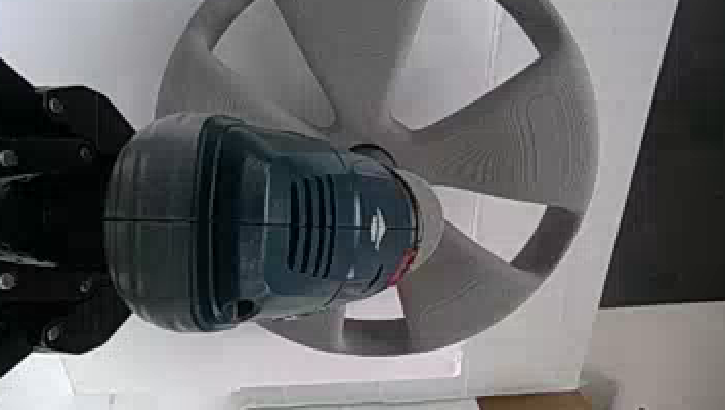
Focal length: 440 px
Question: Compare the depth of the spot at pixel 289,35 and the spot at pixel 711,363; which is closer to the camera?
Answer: the spot at pixel 289,35

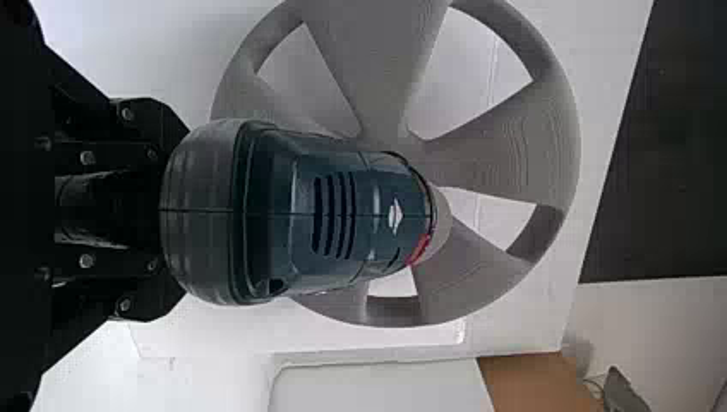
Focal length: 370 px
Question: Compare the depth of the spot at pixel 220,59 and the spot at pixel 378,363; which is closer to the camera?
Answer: the spot at pixel 220,59

